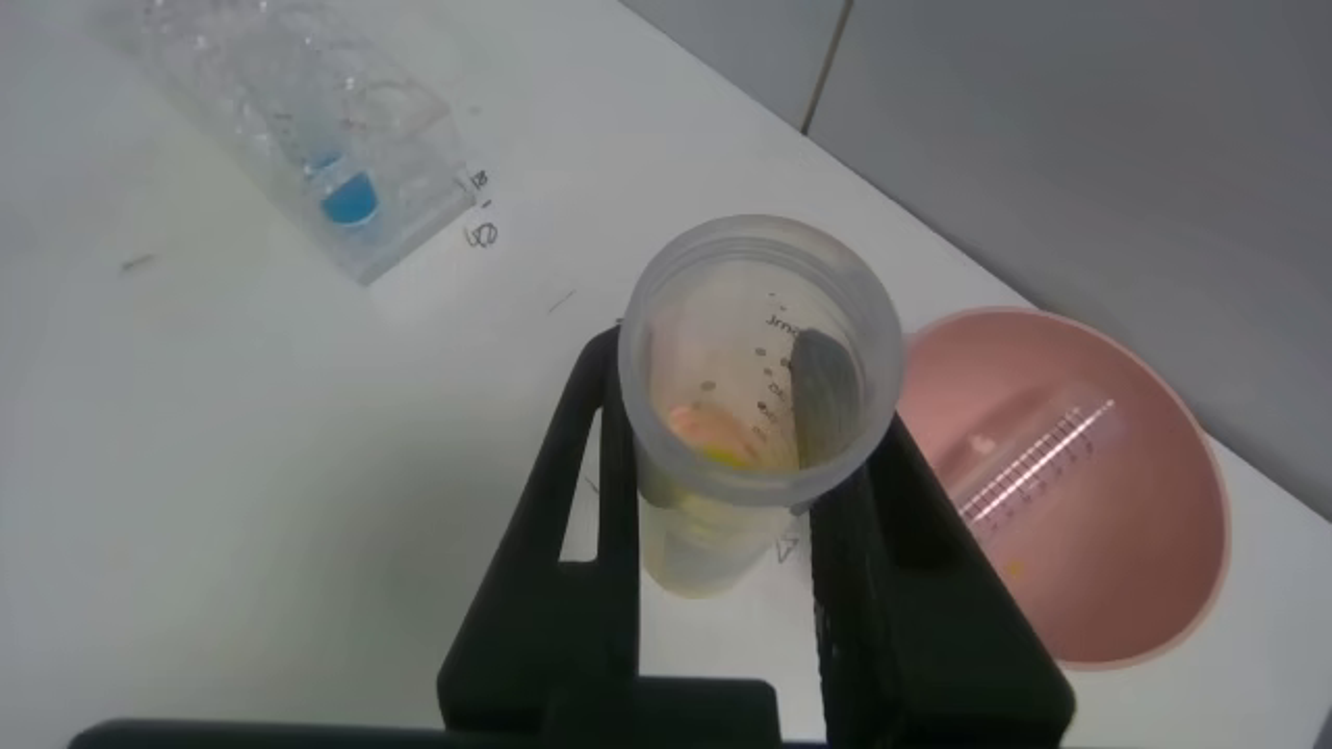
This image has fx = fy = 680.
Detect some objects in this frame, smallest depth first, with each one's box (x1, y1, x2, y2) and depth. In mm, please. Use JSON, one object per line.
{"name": "pink bowl", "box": [899, 308, 1228, 668], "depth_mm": 295}
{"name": "clear plastic tube", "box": [939, 383, 1124, 545], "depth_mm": 323}

